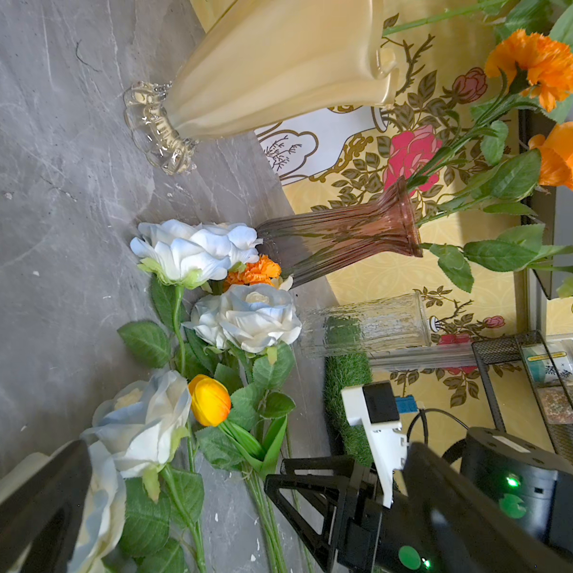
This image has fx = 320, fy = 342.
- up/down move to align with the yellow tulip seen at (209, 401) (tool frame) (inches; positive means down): 4.8
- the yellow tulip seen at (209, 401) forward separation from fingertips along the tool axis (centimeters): 13.5
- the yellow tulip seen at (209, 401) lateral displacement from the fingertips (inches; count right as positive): -1.1
